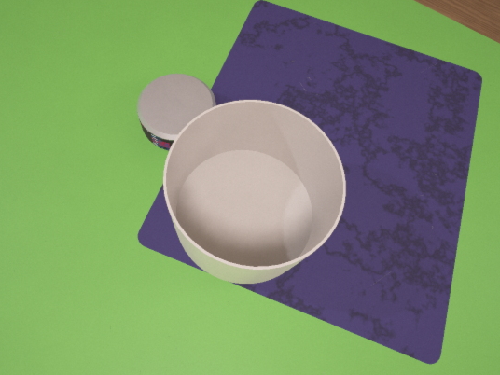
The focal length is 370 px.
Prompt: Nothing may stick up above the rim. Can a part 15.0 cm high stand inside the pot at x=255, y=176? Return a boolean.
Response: false

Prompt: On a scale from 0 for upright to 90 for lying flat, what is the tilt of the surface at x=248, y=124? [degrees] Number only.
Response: 1

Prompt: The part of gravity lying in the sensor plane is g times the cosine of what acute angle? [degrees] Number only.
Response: 68

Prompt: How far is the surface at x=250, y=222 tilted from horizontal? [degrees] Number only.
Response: 0

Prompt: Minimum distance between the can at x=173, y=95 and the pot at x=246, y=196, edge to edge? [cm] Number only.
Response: 1.6

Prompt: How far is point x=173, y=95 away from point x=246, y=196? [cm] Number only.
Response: 13.4

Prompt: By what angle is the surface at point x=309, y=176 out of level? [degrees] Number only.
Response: 89

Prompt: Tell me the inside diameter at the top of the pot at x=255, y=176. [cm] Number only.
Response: 14.5

